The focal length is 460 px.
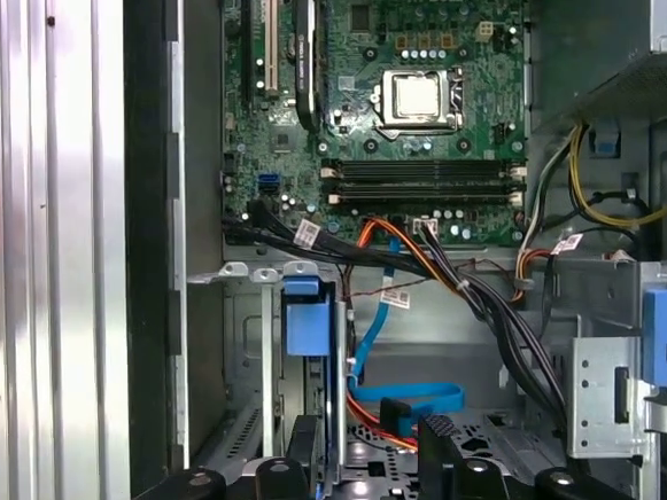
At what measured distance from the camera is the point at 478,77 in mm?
373

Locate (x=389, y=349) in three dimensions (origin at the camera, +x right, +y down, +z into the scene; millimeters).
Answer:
(49, 86, 391)

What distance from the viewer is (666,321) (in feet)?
0.701

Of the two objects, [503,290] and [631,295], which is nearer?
[631,295]

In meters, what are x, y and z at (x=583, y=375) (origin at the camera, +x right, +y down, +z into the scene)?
(0.126, 0.063, 0.223)

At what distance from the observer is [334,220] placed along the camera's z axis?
373 millimetres

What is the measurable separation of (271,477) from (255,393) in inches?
11.72

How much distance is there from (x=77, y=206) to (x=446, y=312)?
0.335 m

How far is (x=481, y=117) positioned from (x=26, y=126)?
393mm

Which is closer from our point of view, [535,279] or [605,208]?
[535,279]

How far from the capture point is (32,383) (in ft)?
1.309

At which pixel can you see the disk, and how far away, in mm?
(307, 322), 233 mm

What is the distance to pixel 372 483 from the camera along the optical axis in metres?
0.276

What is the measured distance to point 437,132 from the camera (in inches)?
14.58

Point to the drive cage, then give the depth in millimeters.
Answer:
(249, 336), 391 millimeters

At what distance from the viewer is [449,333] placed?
38.9 cm

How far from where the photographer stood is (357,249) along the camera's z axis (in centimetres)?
31.0

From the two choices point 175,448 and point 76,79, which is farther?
point 76,79

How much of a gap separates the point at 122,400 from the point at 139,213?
251 mm

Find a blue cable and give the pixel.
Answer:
(371, 341)
